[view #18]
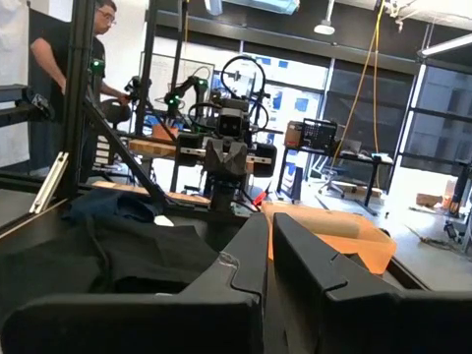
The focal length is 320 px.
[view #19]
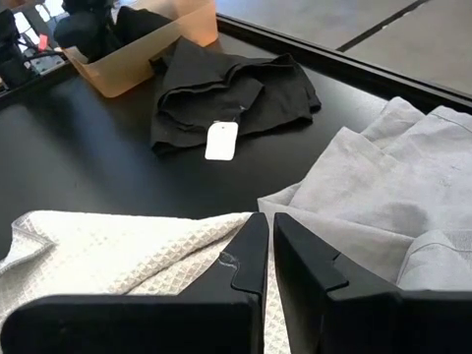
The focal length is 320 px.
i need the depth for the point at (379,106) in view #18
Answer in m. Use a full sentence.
Looking through the camera, the point at (379,106) in view #18 is about 4.67 m away.
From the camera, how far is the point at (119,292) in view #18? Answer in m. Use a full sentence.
The picture puts the point at (119,292) in view #18 at a depth of 0.42 m.
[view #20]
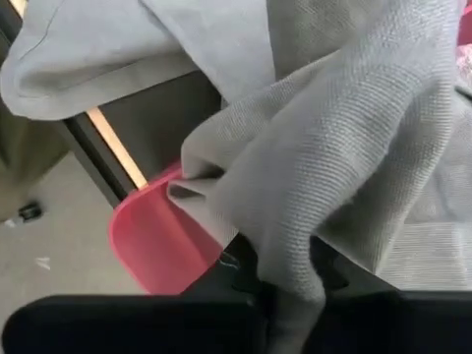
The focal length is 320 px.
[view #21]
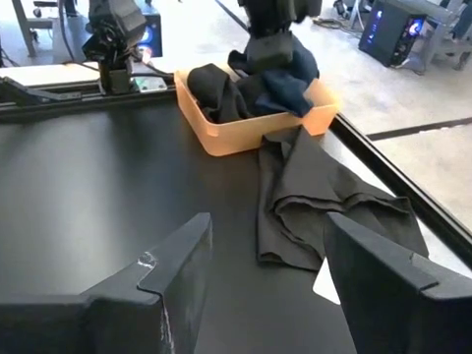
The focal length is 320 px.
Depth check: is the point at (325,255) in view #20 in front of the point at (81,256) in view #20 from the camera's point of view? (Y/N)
Y
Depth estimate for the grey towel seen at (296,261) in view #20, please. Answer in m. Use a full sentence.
Relative to the camera, the grey towel seen at (296,261) in view #20 sits at a depth of 0.07 m.
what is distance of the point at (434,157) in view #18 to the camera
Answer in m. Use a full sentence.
The point at (434,157) in view #18 sits 4.76 m from the camera.
